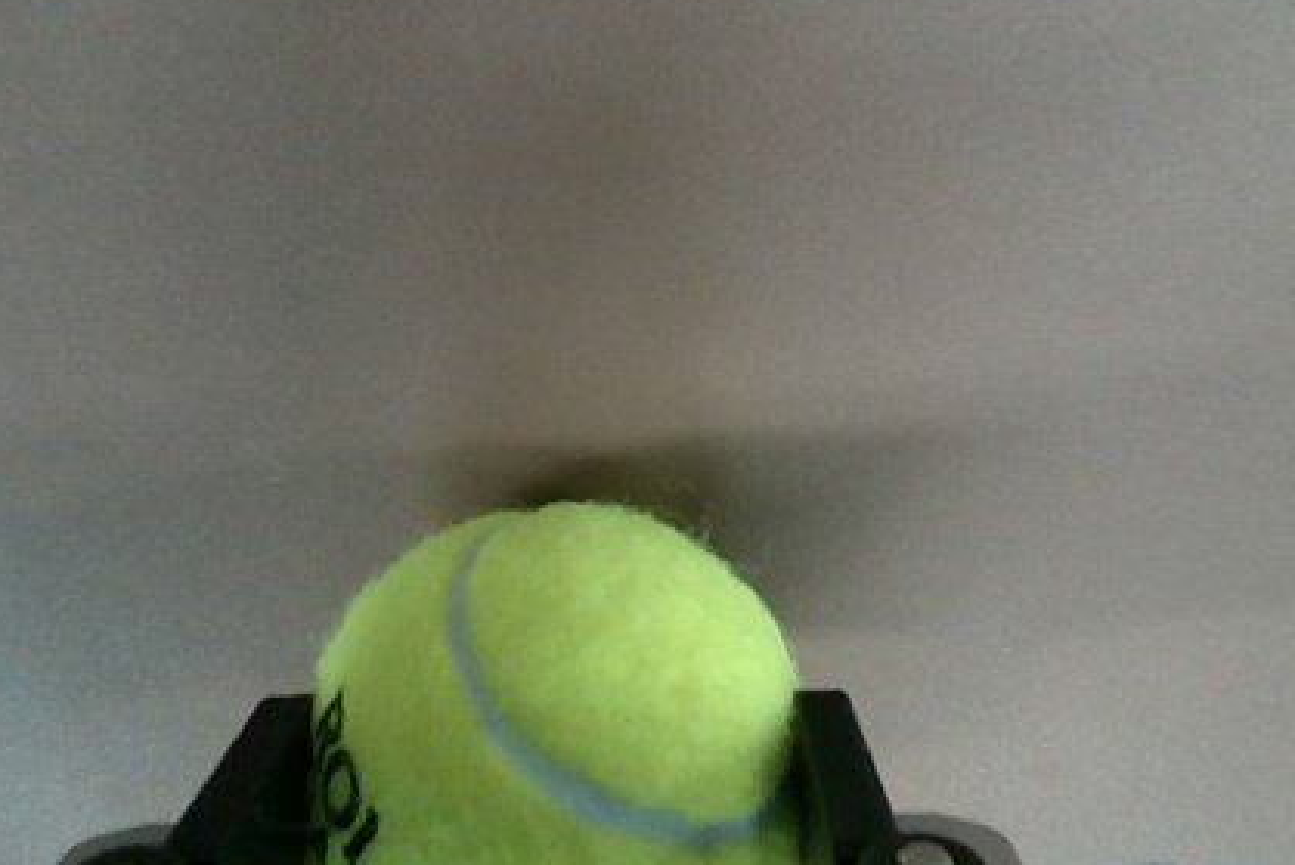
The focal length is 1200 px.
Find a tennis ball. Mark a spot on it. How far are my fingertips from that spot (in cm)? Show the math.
Where the fingertips would meet: at (554, 742), depth ~ 16.4 cm
Tennis ball: at (553, 826), depth ~ 12.4 cm
Ahead = object depth - fingertip depth = 12.4 - 16.4 = -4.0 cm
Right of the fingertips ~ 0.2 cm
Down from the fingertips ~ -0.6 cm
Distance = sqrt(ahead**2 + right**2 + down**2) = sqrt((-4.0)**2 + 0.2**2 + (-0.6)**2) = 4.0 cm
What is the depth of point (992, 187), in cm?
14.7
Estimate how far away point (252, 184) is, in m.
0.15
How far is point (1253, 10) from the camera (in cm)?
13.6
